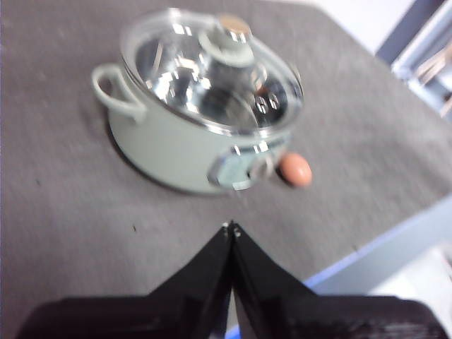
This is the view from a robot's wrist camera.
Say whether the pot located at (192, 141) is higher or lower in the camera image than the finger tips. Higher
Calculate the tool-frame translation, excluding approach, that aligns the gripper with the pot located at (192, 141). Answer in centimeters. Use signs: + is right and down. -4.2, 2.0
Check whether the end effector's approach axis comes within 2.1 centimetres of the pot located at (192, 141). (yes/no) No
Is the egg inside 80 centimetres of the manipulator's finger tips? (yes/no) Yes
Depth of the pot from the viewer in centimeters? 34.5
